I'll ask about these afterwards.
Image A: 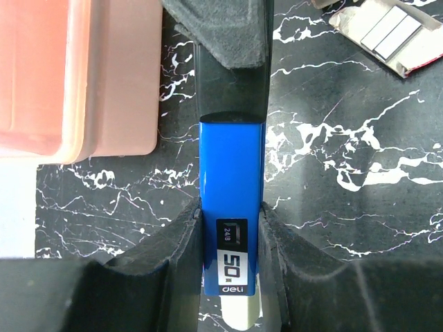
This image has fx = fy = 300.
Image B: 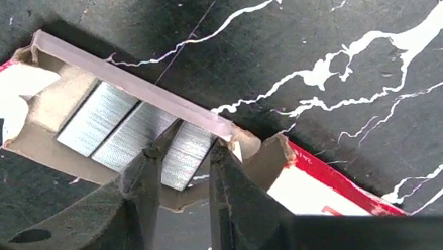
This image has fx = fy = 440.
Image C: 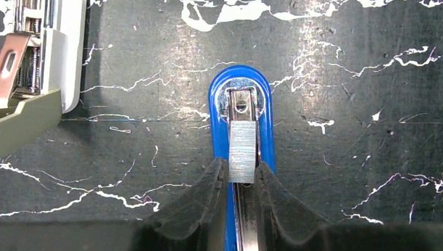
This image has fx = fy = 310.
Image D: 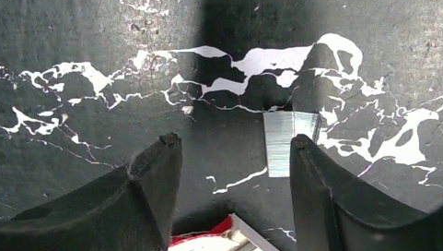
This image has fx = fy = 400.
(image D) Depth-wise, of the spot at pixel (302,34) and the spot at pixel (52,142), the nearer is the spot at pixel (302,34).
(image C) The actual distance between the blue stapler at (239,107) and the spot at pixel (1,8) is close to 0.149 metres.
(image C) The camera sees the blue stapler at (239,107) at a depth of 0.172 metres.
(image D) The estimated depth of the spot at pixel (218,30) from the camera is 0.153 metres.
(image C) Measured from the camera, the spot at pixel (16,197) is 0.194 metres away.
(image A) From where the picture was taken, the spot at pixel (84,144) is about 0.259 metres away.
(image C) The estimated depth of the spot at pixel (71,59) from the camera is 0.180 metres.
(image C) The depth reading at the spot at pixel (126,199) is 0.193 metres.
